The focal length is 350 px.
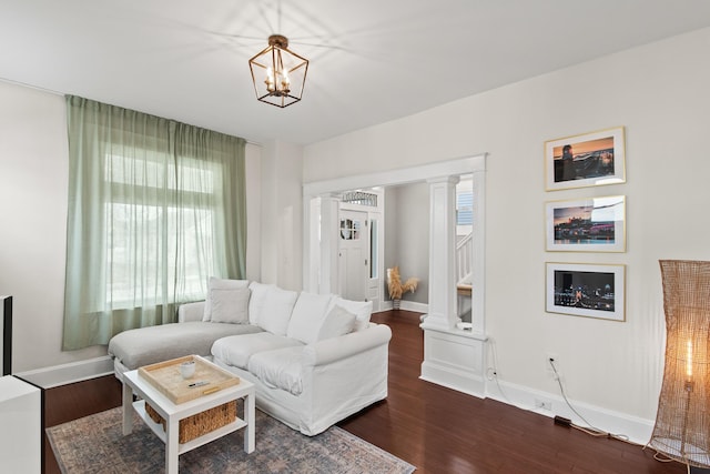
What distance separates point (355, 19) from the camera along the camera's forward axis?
2.31 meters

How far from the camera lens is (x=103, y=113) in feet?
12.2

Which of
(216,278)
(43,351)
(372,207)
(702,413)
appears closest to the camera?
(702,413)

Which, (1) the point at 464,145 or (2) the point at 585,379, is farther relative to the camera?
(1) the point at 464,145

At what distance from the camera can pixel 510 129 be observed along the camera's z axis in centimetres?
321

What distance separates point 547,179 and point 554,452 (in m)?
2.05

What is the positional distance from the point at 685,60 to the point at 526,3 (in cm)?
128

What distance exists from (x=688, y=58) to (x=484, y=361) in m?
2.75

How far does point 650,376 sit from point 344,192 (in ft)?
11.9

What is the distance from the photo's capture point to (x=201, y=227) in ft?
14.6

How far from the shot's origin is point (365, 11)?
2229 mm

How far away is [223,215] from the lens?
15.3 feet

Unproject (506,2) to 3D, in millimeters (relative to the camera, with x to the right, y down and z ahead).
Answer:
(913, -1411, 2139)

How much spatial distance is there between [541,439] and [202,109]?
14.3 ft

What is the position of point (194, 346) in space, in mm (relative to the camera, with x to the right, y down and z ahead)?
(-1574, 1078, 3484)

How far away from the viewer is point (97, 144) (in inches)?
145

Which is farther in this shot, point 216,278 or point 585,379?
point 216,278

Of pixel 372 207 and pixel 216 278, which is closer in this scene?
pixel 216 278

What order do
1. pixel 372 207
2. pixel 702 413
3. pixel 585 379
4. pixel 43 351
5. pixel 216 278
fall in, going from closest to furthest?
1. pixel 702 413
2. pixel 585 379
3. pixel 43 351
4. pixel 216 278
5. pixel 372 207

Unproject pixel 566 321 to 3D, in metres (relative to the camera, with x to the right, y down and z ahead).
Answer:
(1.72, 0.69, 2.89)

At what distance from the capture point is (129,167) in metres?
3.89

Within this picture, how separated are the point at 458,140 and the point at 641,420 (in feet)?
8.83

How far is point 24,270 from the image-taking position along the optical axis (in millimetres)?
3305
